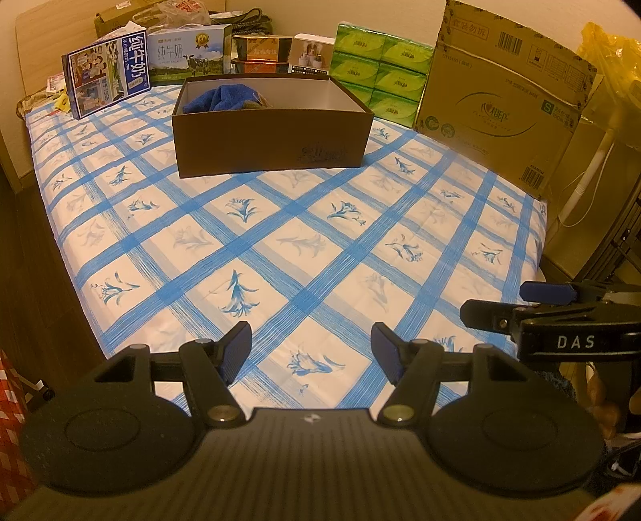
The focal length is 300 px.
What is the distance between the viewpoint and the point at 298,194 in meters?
0.48

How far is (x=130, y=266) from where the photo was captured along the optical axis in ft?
1.11

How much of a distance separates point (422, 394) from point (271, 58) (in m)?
0.99

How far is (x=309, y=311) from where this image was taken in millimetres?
339

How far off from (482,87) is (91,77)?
1078 mm

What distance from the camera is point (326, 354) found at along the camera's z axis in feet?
1.00

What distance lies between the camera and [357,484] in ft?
0.13

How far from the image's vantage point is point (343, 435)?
0.05 m

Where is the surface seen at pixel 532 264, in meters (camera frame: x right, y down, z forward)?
(0.410, 0.019, 0.444)

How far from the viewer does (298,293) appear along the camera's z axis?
354 millimetres

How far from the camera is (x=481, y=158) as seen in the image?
0.66m

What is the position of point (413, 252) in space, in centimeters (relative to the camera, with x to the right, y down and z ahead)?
(15.0, -0.3, 42.6)

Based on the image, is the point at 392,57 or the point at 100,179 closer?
the point at 100,179

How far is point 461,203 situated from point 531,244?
0.17 meters

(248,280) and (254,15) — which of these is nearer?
(248,280)

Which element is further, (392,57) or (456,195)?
(392,57)

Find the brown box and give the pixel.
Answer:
(272, 140)

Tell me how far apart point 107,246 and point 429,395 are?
0.43m
